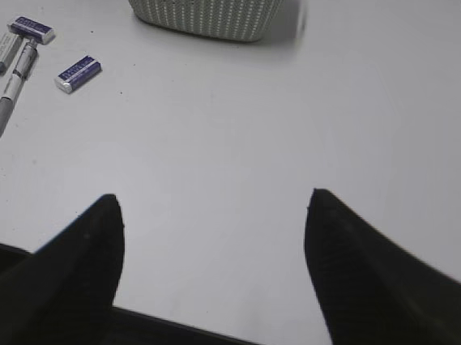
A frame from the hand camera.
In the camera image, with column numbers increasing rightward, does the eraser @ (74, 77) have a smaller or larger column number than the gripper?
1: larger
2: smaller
2
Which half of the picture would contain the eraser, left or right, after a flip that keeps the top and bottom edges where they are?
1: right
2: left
1
